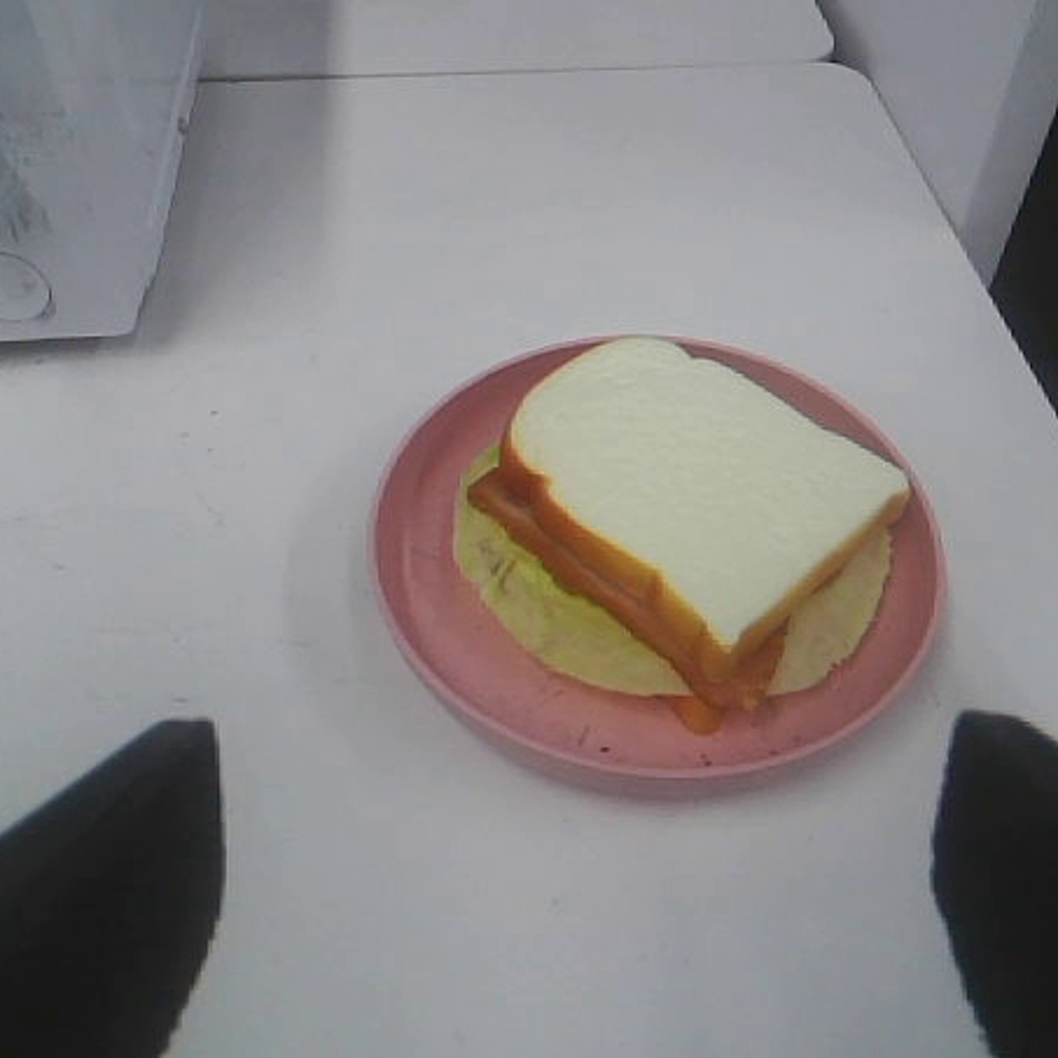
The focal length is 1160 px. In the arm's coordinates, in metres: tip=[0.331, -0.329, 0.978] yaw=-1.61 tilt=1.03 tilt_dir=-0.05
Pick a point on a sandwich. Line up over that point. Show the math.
Sandwich: pixel (687, 519)
Spot straight below the gripper: below the image
Error right in the image: about 0.047 m
Error up in the image: about 0.190 m
Image right, in the arm's axes = (cos(yaw), sin(yaw)) = (cos(-1.61), sin(-1.61)) = (-0.039, -0.999)
Image up, in the arm's axes = (-sin(yaw), cos(yaw)) = (0.999, -0.039)
Move = error right * image right + error up * image up = 0.047 * (-0.039, -0.999) + 0.190 * (0.999, -0.039) = (0.188, -0.054) m
Target = tip + move = (0.331, -0.329) + (0.188, -0.054) = (0.519, -0.383) m
Distance to move = sqrt(0.188^2 + (-0.054)^2) = 0.196 m
Lined up to begin with (within 0.02 m)? 0.196 >= 0.02, so no
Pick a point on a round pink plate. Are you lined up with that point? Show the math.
Round pink plate: pixel (416, 580)
Spot straight below the gripper: below the image
Error right in the image: about -0.049 m
Error up in the image: about 0.193 m
Image right, in the arm's axes = (cos(yaw), sin(yaw)) = (cos(-1.61), sin(-1.61)) = (-0.039, -0.999)
Image up, in the arm's axes = (-sin(yaw), cos(yaw)) = (0.999, -0.039)
Move = error right * image right + error up * image up = -0.049 * (-0.039, -0.999) + 0.193 * (0.999, -0.039) = (0.195, 0.041) m
Target = tip + move = (0.331, -0.329) + (0.195, 0.041) = (0.526, -0.288) m
Distance to move = sqrt(0.195^2 + 0.041^2) = 0.199 m
Lined up (within 0.02 m)? 0.199 >= 0.02, so no
